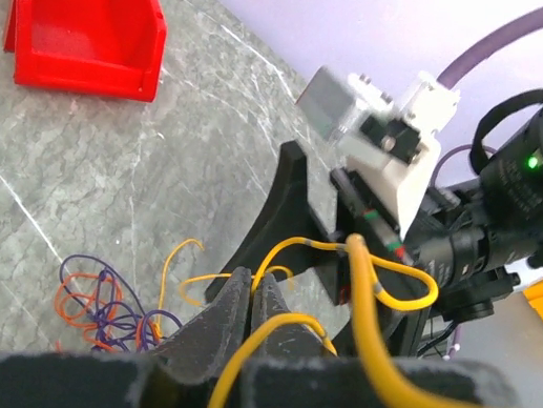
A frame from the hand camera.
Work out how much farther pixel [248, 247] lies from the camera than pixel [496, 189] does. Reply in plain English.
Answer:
by 5.8 cm
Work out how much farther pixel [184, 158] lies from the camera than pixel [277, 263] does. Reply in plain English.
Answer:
by 16.3 cm
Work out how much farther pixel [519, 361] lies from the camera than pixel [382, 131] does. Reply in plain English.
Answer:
by 46.8 cm
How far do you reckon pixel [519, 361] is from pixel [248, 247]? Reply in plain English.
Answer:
Somewhere around 57.5 cm.
